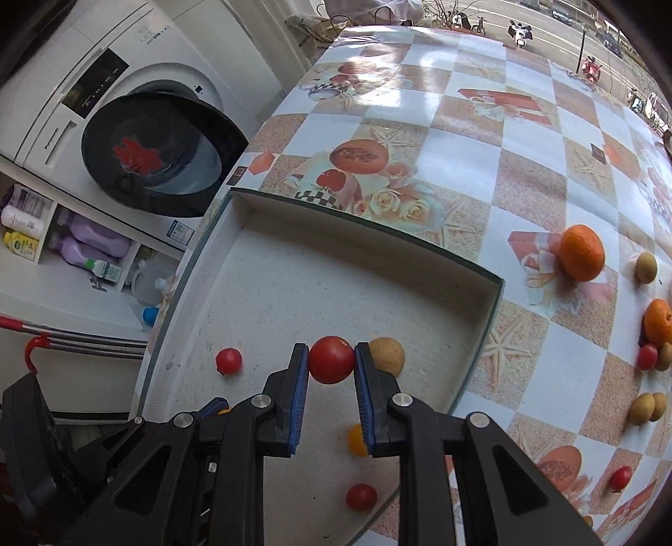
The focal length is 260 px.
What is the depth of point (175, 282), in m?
0.242
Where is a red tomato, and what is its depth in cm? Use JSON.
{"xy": [331, 359], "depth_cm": 11.3}
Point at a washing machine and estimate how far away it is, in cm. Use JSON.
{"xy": [160, 160], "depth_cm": 43.9}
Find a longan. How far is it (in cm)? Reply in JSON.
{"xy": [387, 356], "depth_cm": 13.3}
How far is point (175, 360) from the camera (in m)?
0.204
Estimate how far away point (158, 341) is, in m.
0.184
